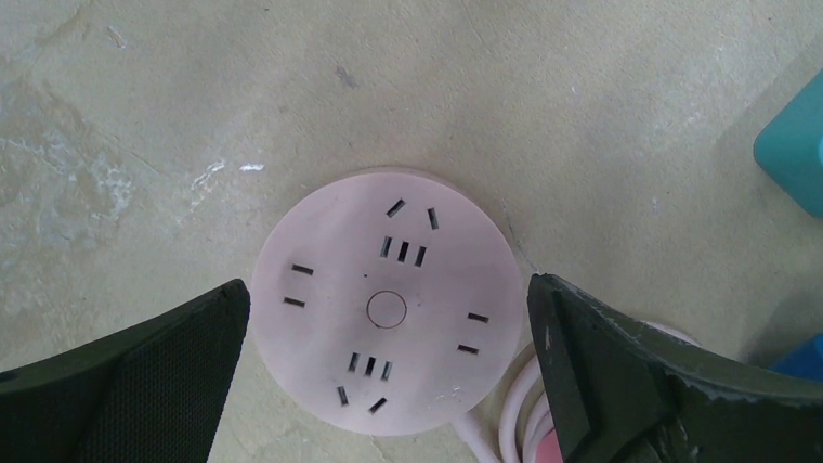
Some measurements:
[request] Measure the width of the round pink socket at pixel column 388, row 284 from the image. Answer in m.
[reply] 0.099
[request] Tell me the distance from the viewpoint to the blue cube socket at pixel column 812, row 145. Answer in m.
[reply] 0.163
